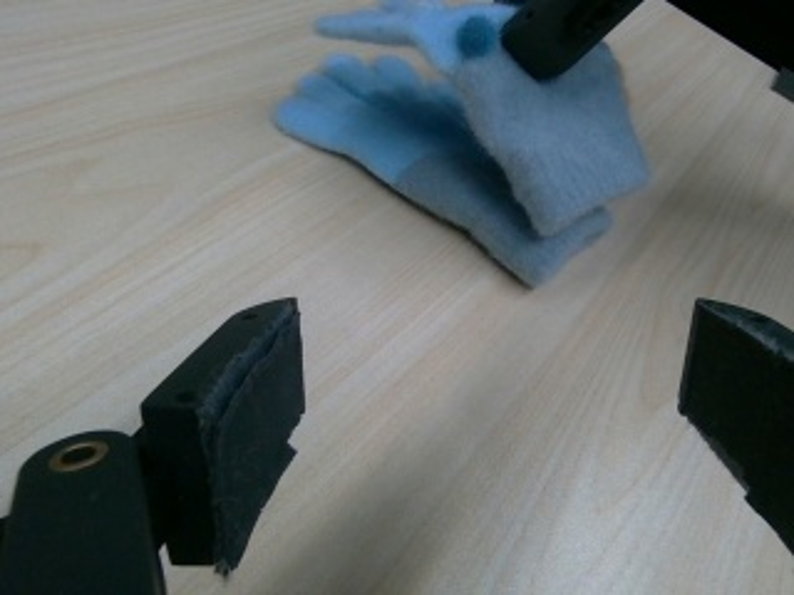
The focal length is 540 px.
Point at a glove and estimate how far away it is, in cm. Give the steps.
Location: (375, 115)
Edges: (313, 74), (583, 245)
Size in pixels = sqrt((583 - 313)^2 + (245 - 74)^2) = 320 px
True size: about 13.1 cm
Depth = focal length * true size / size in pixels = 540 * 13.1 / 320 = 22.1 cm
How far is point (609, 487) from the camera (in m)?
0.160
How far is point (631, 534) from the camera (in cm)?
15.3
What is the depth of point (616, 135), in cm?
18.2
